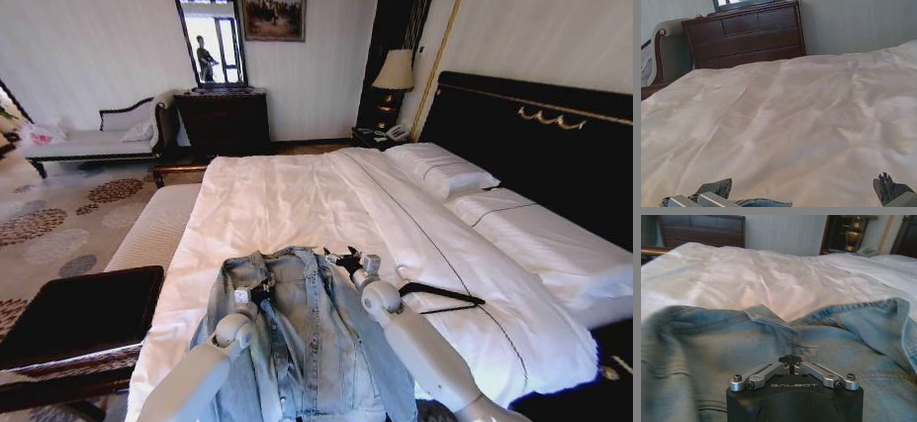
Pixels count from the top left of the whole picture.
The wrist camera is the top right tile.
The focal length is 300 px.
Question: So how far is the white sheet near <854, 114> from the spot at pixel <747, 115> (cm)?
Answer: 29.1

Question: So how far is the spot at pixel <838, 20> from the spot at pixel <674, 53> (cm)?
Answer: 179.3

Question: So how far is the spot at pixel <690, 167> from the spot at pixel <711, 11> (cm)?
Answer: 313.0

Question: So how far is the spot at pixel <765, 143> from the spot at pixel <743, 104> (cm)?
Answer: 32.1

